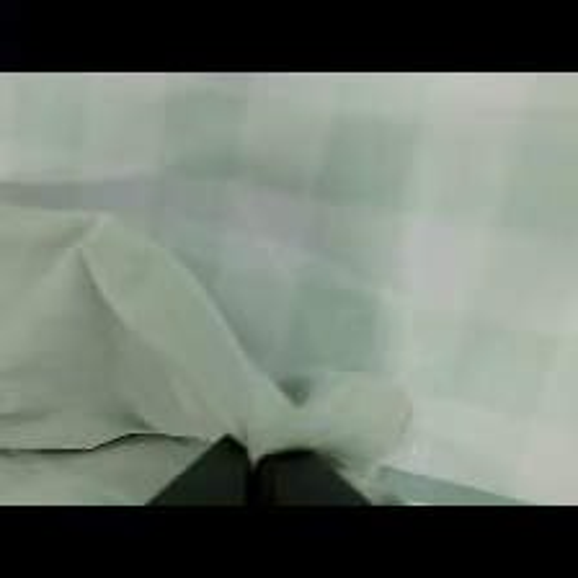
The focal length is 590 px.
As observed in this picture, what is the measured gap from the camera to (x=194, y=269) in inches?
11.35

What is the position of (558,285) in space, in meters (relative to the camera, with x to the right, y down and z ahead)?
(0.131, -0.016, 0.252)

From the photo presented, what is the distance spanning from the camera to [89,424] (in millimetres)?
290

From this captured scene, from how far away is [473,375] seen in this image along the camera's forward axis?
0.267m

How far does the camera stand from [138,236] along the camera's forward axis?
0.955ft

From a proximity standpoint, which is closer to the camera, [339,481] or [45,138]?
[339,481]

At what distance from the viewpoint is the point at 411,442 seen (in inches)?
11.00

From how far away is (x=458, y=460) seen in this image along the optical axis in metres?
0.276

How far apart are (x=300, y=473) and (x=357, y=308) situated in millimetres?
138

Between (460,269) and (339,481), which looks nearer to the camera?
(339,481)

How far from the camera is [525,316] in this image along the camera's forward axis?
257 mm

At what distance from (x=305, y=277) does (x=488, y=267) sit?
8.0 cm

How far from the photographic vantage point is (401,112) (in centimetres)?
25.4

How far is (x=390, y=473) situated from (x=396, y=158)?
14.6 centimetres

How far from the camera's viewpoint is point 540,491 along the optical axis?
27.0 cm

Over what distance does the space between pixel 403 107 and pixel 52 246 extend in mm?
172

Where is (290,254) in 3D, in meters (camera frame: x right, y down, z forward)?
(0.018, -0.032, 0.276)

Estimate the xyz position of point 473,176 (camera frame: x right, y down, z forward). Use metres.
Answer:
(0.095, -0.062, 0.252)

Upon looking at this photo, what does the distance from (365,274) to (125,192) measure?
0.402 feet

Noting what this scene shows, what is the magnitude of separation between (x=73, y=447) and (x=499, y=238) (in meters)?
0.220

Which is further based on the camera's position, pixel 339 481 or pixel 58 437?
pixel 58 437
